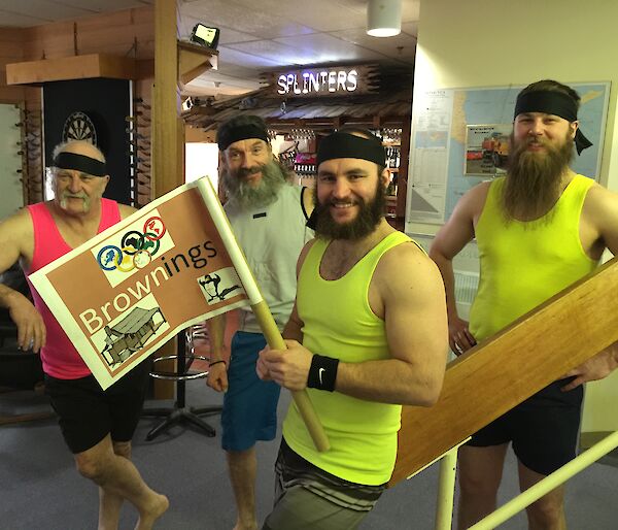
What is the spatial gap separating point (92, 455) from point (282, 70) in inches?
245

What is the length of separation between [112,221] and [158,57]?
5.01ft

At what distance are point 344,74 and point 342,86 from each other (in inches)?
5.3

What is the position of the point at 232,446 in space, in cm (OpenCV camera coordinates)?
(-31, 73, 220)

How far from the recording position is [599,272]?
3.78 ft

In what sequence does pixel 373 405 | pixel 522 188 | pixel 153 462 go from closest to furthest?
pixel 373 405 → pixel 522 188 → pixel 153 462

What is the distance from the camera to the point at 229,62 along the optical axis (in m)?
6.81

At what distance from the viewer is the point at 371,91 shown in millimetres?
6562

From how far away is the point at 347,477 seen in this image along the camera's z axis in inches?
48.1

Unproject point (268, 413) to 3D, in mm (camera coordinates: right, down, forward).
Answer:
(-168, 616, 2254)

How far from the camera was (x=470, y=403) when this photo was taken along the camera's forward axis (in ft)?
3.90

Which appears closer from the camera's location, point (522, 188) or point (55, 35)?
point (522, 188)

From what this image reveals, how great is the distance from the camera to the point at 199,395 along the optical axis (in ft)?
13.1

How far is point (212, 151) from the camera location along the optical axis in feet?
23.4

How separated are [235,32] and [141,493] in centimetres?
441

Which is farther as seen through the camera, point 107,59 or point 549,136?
point 107,59

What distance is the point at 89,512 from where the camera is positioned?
2.57 m

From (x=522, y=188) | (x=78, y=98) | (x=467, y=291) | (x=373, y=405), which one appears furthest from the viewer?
(x=78, y=98)

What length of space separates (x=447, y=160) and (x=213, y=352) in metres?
2.15

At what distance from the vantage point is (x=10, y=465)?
2979 mm

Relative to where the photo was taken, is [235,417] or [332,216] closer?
[332,216]

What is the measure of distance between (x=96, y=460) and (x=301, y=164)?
20.4 feet

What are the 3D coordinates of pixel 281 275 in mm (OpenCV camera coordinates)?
(-109, 43, 2172)
